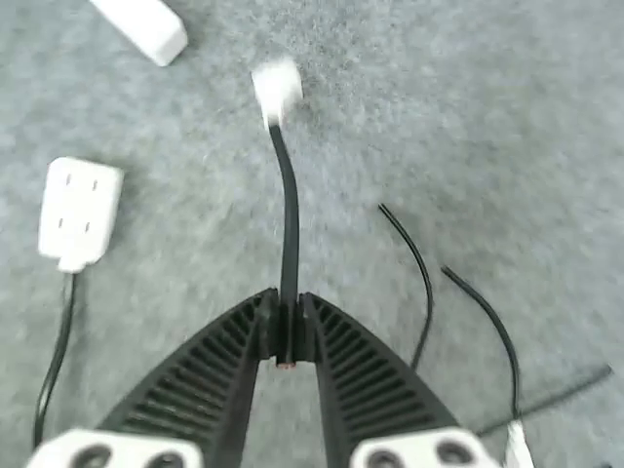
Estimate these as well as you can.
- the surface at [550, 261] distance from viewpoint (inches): 12
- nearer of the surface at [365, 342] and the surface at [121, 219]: surface at [365, 342]
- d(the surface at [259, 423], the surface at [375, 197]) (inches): 6
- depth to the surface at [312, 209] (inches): 10
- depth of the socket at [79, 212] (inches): 9
